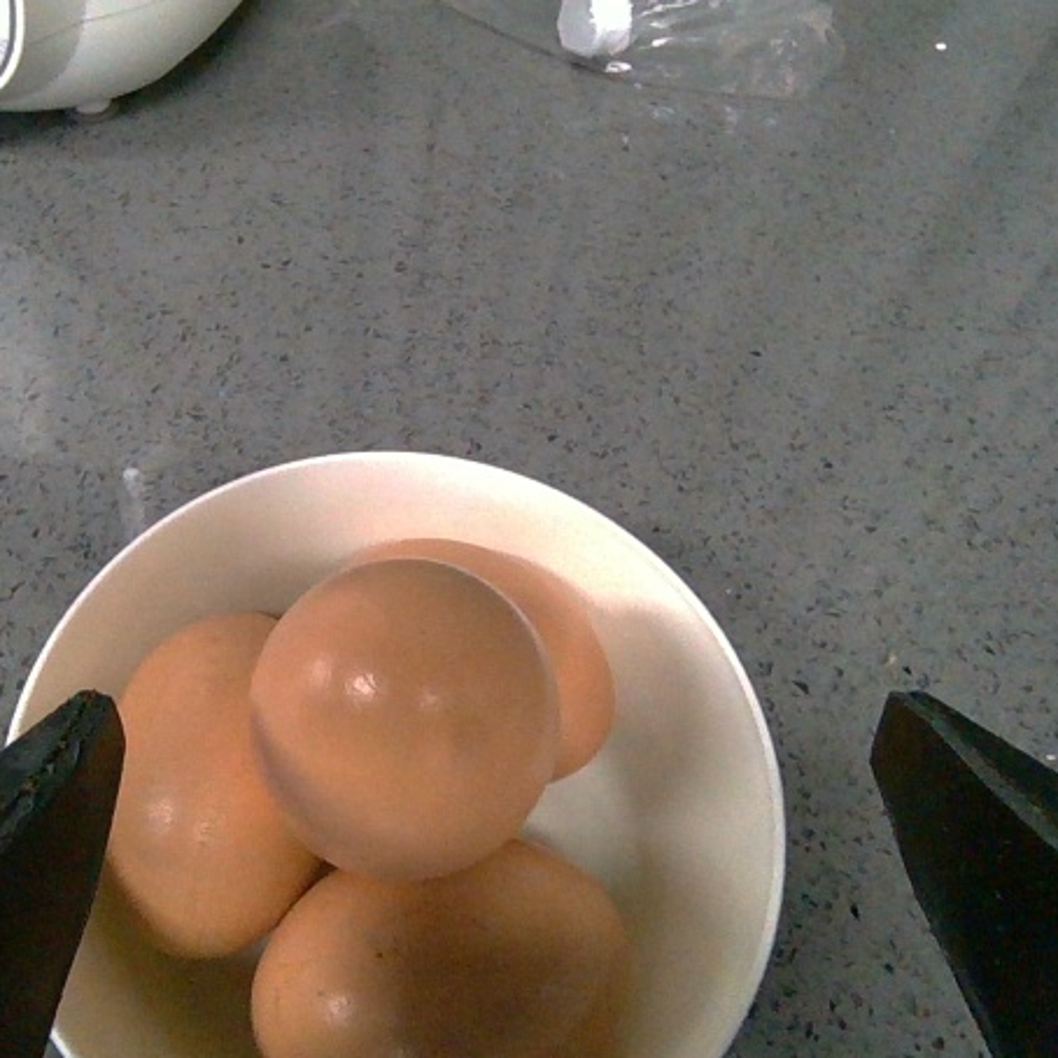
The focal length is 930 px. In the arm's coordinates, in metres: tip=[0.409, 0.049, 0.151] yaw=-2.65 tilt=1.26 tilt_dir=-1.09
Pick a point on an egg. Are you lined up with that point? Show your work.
Egg: pixel (404, 716)
Where the gripper would land, going straight down: (465, 775)
Gap right in the image ≈ -0.007 m
Gap up in the image ≈ 0.005 m
Image right, in the arm's axes = (cos(yaw), sin(yaw)) = (cos(-2.65), sin(-2.65)) = (-0.882, -0.472)
Image up, in the arm's axes = (-sin(yaw), cos(yaw)) = (0.472, -0.882)
Move = gap right × image right + gap up × image up = -0.007 × (-0.882, -0.472) + 0.005 × (0.472, -0.882) = (0.009, -0.001) m
New position = tip + move = (0.409, 0.049) + (0.009, -0.001) = (0.418, 0.048) m
Length of the move = √(0.009² + (-0.001)²) = 0.009 m
Lined up (within 0.02 m)? 0.009 < 0.02, so yes
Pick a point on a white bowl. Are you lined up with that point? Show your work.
White bowl: pixel (702, 707)
Where the gripper would land, going straight down: (465, 775)
Gap right in the image ≈ 0.044 m
Gap up in the image ≈ 0.030 m
Image right, in the arm's axes = (cos(yaw), sin(yaw)) = (cos(-2.65), sin(-2.65)) = (-0.882, -0.472)
Image up, in the arm's axes = (-sin(yaw), cos(yaw)) = (0.472, -0.882)
Move = gap right × image right + gap up × image up = 0.044 × (-0.882, -0.472) + 0.030 × (0.472, -0.882) = (-0.025, -0.047) m
New position = tip + move = (0.409, 0.049) + (-0.025, -0.047) = (0.384, 0.002) m
Length of the move = √((-0.025)² + (-0.047)²) = 0.053 m
Lined up (within 0.02 m)? 0.053 ≥ 0.02, so no
